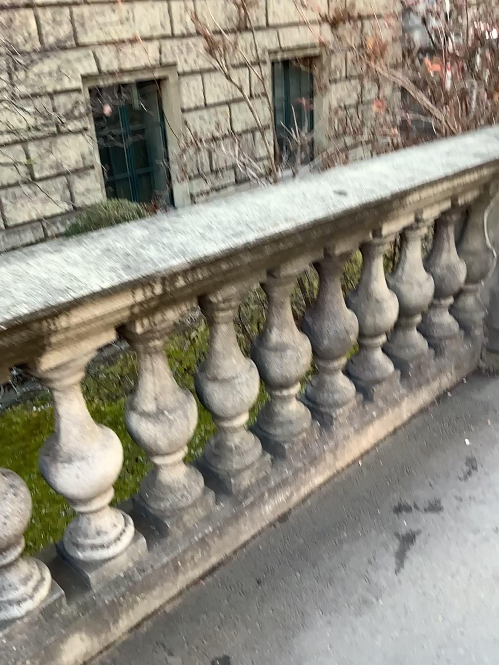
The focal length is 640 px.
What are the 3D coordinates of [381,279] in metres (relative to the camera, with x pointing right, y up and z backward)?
(0.50, 0.20, -2.40)

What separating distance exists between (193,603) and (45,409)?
0.96m

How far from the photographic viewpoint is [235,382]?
191 centimetres

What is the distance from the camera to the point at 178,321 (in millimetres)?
1663

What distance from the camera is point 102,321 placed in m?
1.39

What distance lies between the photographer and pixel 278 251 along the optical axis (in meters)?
1.74

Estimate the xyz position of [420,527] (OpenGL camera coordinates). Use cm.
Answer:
(57, -65, -214)

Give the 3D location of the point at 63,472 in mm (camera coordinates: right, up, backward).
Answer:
(-457, -345, -1572)

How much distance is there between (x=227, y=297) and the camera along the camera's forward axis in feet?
5.87

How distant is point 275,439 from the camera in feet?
7.06

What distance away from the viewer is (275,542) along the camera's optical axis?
6.84 feet

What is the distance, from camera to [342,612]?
1834mm

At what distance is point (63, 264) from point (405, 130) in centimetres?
240

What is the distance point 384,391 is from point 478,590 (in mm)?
841

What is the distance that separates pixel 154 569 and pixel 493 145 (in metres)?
2.00

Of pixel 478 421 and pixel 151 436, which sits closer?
pixel 151 436

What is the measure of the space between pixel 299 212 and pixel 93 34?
30.3 inches

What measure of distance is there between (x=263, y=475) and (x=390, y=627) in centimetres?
58

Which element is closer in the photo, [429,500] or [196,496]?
[196,496]

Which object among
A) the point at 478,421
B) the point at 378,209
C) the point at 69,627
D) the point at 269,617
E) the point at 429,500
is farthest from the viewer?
the point at 478,421

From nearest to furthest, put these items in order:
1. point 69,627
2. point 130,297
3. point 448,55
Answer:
point 130,297, point 69,627, point 448,55

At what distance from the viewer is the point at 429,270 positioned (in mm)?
2695
